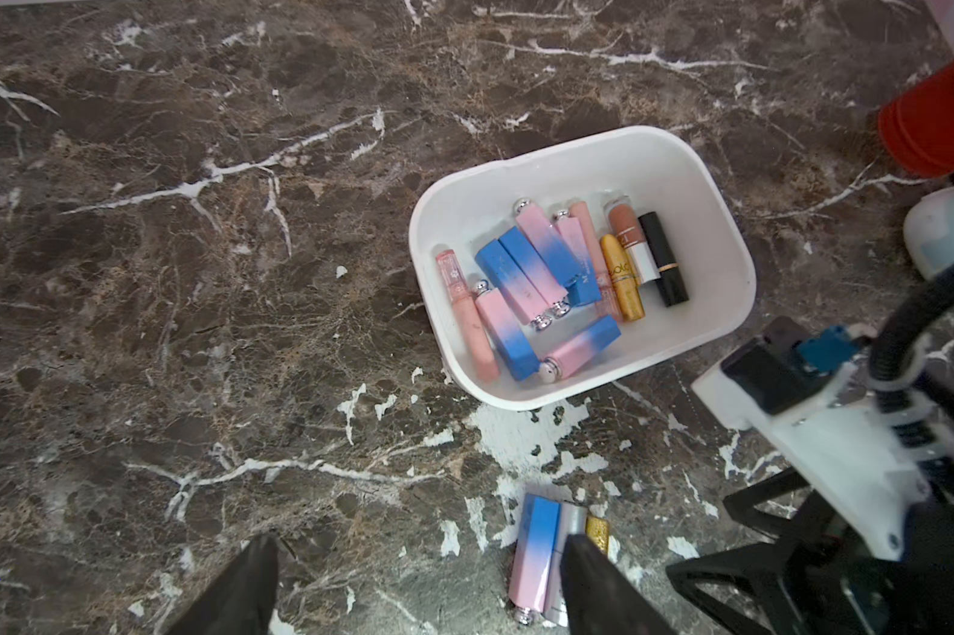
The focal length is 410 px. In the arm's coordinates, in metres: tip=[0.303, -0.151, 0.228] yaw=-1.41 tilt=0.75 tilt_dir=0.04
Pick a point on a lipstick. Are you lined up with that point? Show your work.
Lipstick: at (467, 317)
Where the gripper would land if it went straight down: (386, 478)
Offset right in the picture ≈ 0.060 m
Offset up in the picture ≈ 0.115 m
Picture right, in the arm's axes = (cos(yaw), sin(yaw)) = (cos(-1.41), sin(-1.41)) = (0.160, -0.987)
Picture up, in the arm's axes = (-sin(yaw), cos(yaw)) = (0.987, 0.160)
Move = offset right × picture right + offset up × picture up = 0.060 × (0.160, -0.987) + 0.115 × (0.987, 0.160) = (0.123, -0.041) m
New position = tip + move = (0.303, -0.151) + (0.123, -0.041) = (0.426, -0.192) m
Length of the move = √(0.123² + (-0.041)²) = 0.130 m
Lined up (within 0.02 m)? 0.130 ≥ 0.02, so no
